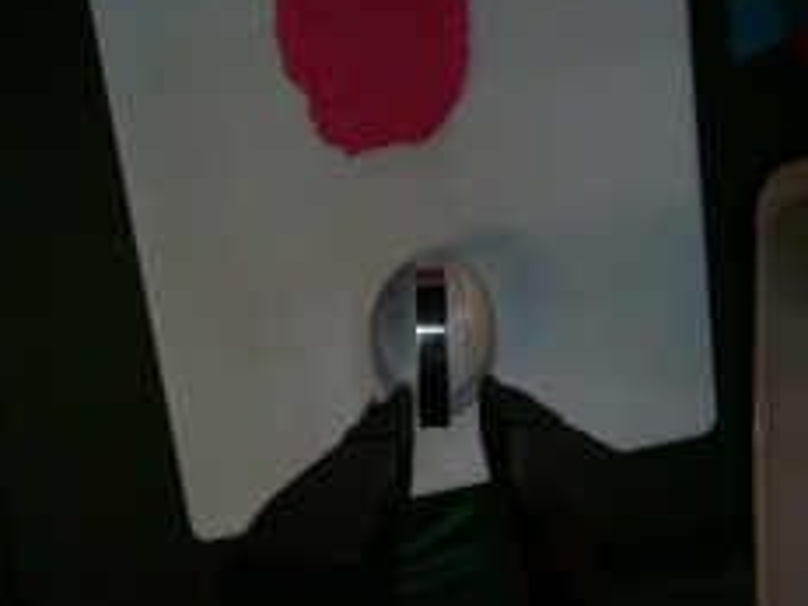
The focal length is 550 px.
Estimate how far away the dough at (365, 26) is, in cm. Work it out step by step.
Actual span ≈ 8.7 cm
Edge pixels: (274, 26), (466, 26)
Apparent span = 466 - 274 = 192 px
Depth = focal length * actual span / apparent span = 550 * 8.7 / 192 = 24.9 cm
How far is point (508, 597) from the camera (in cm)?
27.4
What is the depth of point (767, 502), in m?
0.264
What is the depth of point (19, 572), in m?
0.277
